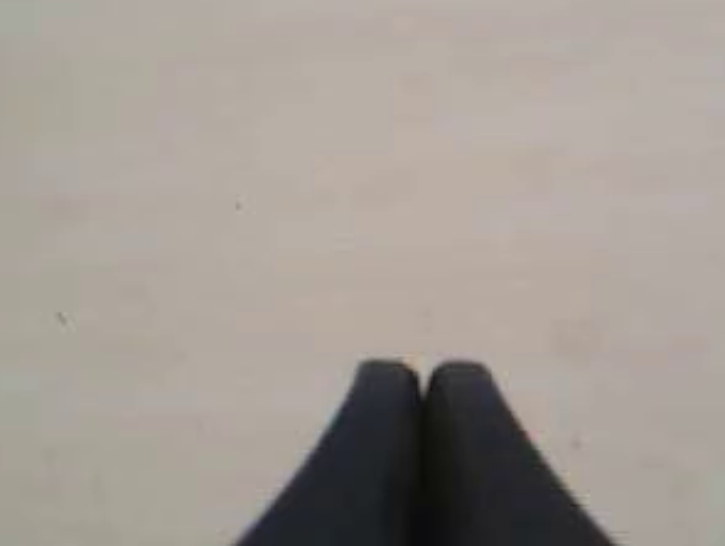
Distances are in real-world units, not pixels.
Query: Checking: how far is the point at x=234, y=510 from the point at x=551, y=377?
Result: 10.3 centimetres
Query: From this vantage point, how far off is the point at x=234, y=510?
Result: 34.8 centimetres
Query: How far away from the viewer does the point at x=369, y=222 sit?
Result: 44.5 centimetres
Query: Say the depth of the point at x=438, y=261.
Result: 42.4 centimetres
